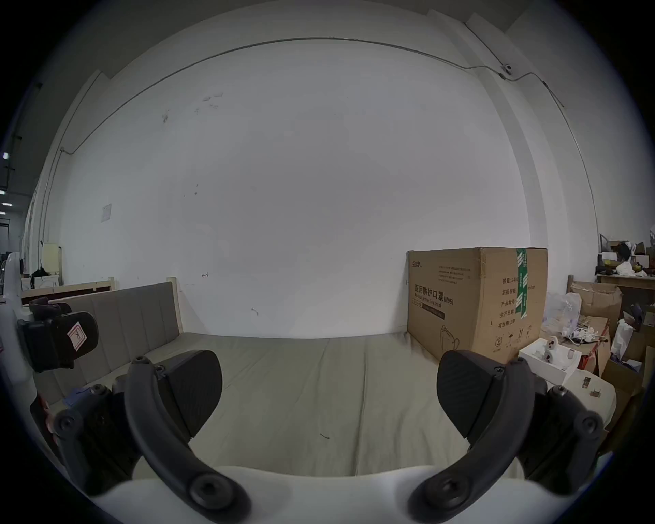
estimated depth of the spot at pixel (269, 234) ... 108.5 cm
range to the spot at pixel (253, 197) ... 107.5 cm
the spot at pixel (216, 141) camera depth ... 105.3 cm
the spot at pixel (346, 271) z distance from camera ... 110.2 cm
